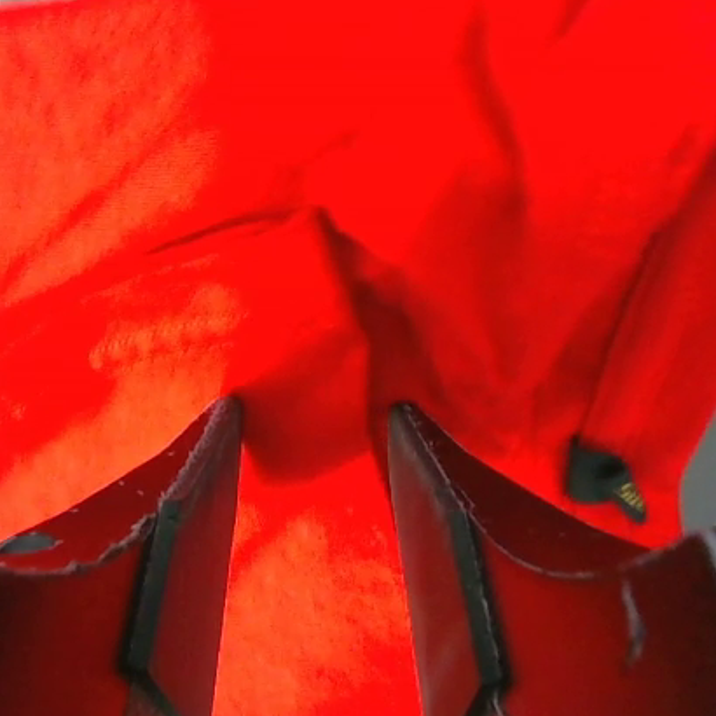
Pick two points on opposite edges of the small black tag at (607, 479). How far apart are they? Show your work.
Real span ≈ 1.5 cm
Edges: (566, 465), (639, 490)
Span in the image = √((639 - 566)² + (490 - 465)²) = 77 px
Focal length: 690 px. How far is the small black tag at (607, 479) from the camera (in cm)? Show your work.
Depth = focal length · real span / span in the image = 690 · 1.5 / 77 = 13.4 cm
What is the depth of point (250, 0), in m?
0.117
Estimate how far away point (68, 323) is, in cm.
14.0
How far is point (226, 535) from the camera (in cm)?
12.8
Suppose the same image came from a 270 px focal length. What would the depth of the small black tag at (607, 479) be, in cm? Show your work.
Depth = focal length · real span / span in the image = 270 · 1.5 / 77 = 5.3 cm
